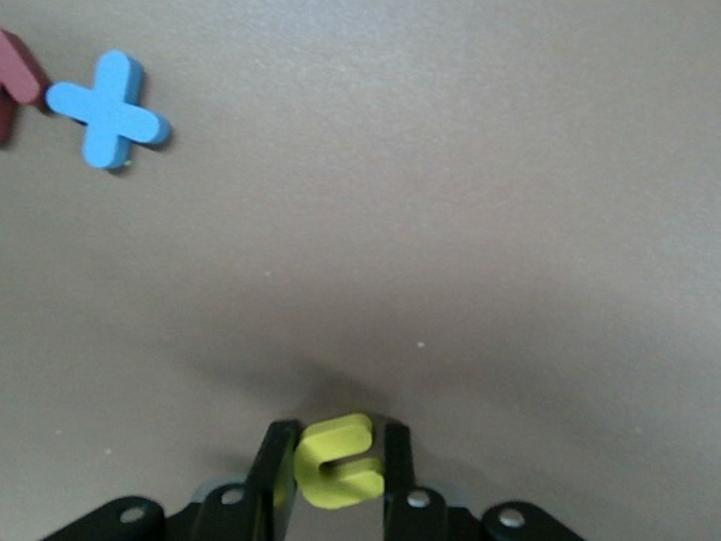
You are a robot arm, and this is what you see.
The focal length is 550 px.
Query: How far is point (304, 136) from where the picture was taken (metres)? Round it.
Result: 0.15 metres
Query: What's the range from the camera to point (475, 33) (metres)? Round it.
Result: 0.14 metres
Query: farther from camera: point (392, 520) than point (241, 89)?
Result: no
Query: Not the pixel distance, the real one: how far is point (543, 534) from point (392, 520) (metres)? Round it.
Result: 0.03 metres
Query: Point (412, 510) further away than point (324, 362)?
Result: no
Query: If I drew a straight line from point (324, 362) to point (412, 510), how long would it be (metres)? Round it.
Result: 0.05 metres
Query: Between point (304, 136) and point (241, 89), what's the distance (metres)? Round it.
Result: 0.02 metres
